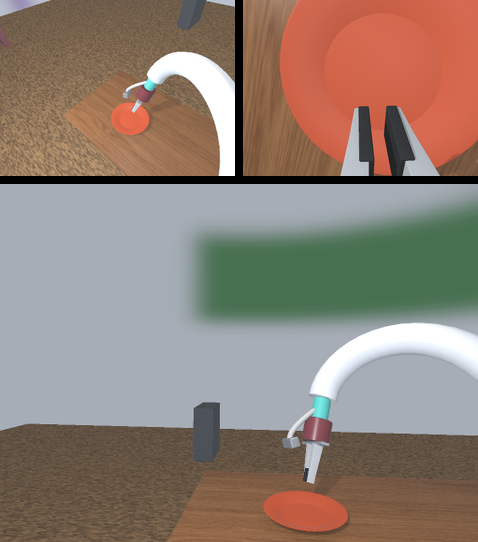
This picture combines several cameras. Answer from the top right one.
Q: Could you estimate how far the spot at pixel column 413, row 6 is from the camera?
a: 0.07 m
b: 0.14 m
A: b: 0.14 m
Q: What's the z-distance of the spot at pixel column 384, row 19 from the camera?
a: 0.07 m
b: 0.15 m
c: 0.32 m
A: b: 0.15 m
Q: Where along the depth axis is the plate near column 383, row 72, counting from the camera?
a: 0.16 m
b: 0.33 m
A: a: 0.16 m
